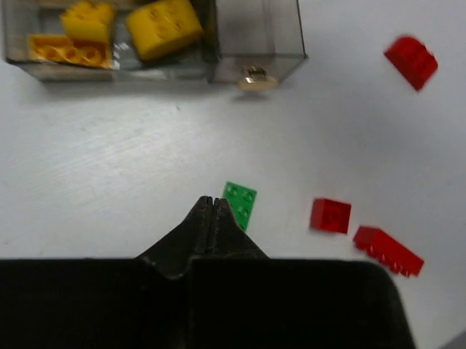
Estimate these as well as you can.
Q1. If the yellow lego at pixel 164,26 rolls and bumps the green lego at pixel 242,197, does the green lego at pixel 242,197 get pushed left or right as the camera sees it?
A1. Right.

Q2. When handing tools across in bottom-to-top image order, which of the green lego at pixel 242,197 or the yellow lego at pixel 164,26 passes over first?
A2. The green lego.

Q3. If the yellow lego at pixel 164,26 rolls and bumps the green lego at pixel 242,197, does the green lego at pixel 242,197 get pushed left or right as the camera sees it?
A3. Right.

